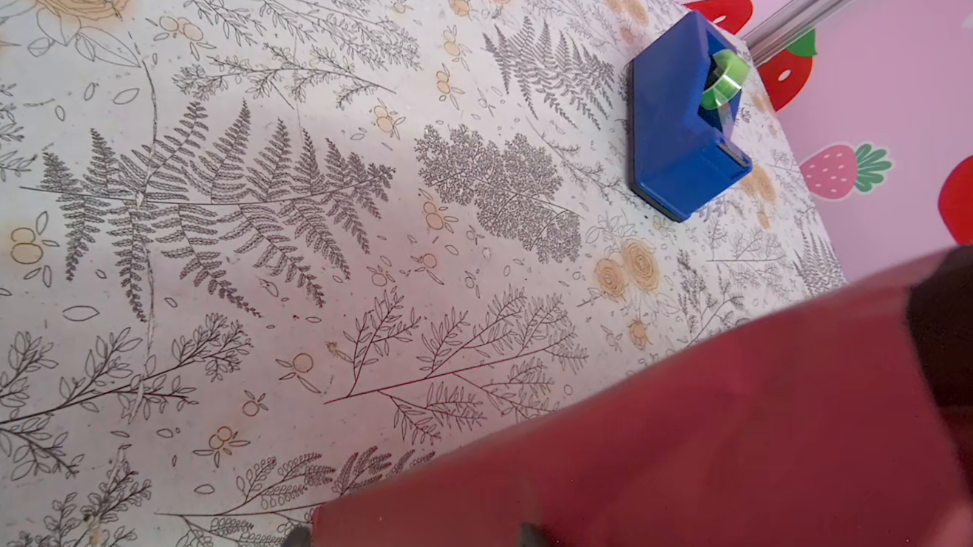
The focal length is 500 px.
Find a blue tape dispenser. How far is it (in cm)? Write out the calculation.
Position in the image: (691, 72)
Edge pixels: (690, 11), (690, 215)
Apparent span = 215 - 11 = 204 px
True span ~ 16.6 cm
Distance = focal length * true span / apparent span = 500 * 16.6 / 204 = 40.7 cm
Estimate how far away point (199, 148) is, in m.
0.23
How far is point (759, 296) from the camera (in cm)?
44.5
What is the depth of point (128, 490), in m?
0.17
